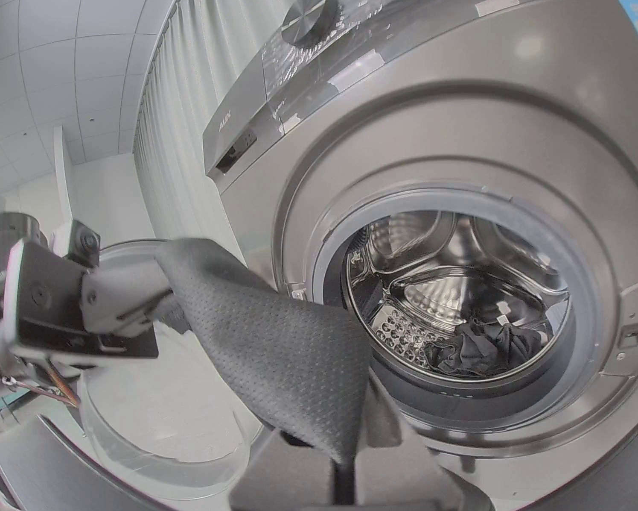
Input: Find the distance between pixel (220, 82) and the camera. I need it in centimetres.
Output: Approximately 99.0cm.
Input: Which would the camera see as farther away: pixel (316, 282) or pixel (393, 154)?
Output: Pixel (316, 282).
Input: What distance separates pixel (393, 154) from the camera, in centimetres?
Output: Approximately 16.2cm.
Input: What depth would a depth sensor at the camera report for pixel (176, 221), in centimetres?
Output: Approximately 227.2cm.
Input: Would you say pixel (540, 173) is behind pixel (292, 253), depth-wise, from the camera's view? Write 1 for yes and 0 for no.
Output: 0
